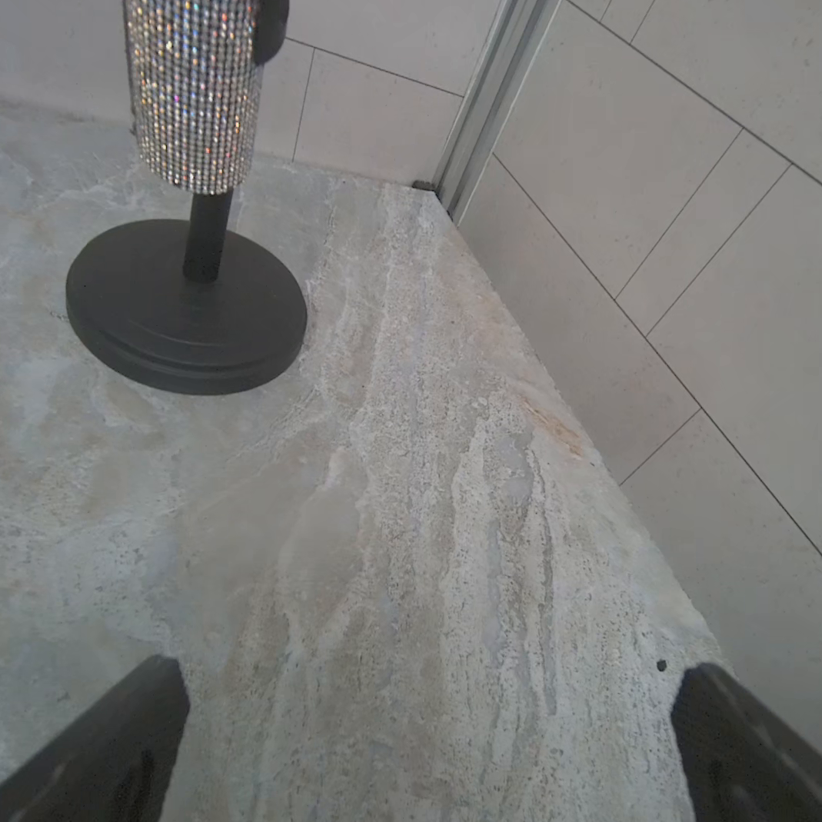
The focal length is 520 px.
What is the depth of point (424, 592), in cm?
22.5
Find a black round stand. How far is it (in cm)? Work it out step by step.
Location: (185, 304)
Endpoints: (87, 346), (285, 266)
Apparent size = √((285 − 87)² + (346 − 266)²) = 214 px
Real size ≈ 11.0 cm
Distance = focal length × real size ÷ apparent size = 520 × 11.0 ÷ 214 = 26.7 cm
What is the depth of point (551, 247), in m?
0.43
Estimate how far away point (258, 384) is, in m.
0.26
